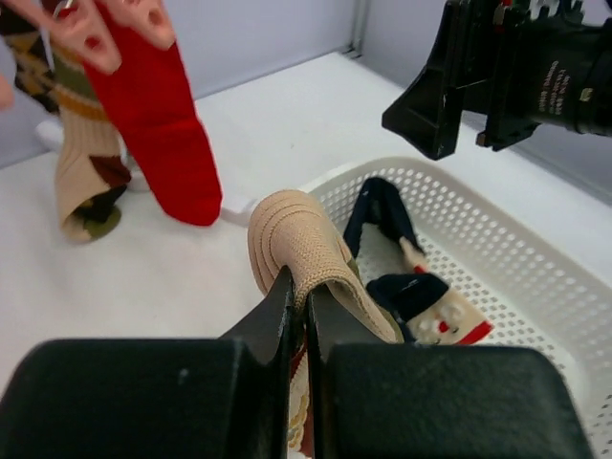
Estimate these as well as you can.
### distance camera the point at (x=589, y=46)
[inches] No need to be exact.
8 in

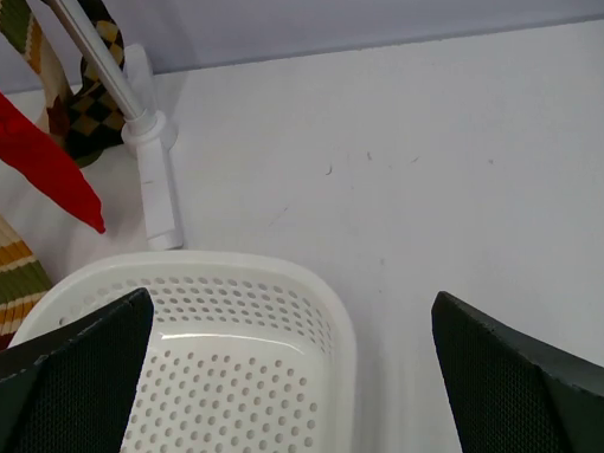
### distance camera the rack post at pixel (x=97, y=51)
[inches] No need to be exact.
18 in

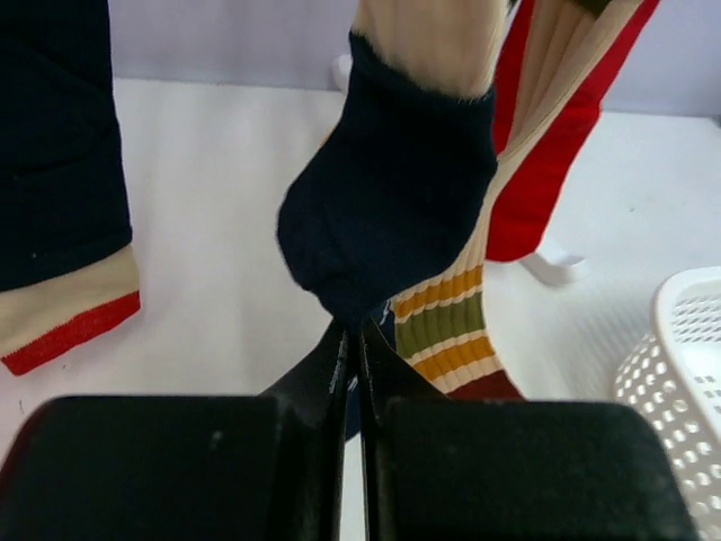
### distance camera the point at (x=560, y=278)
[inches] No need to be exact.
15 in

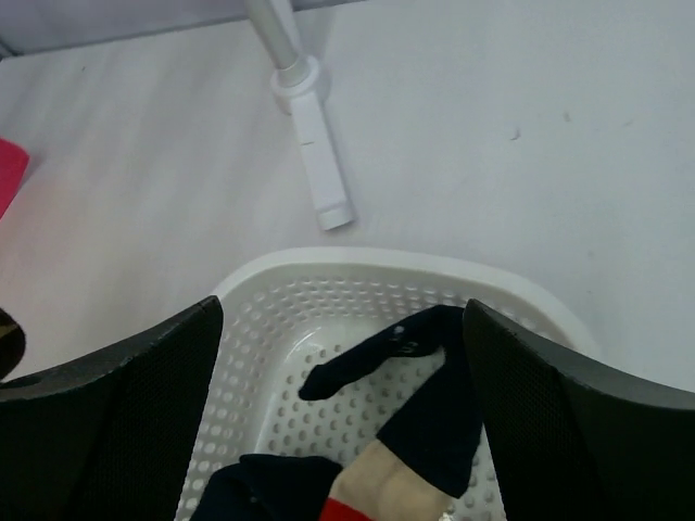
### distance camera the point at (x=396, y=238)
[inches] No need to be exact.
14 in

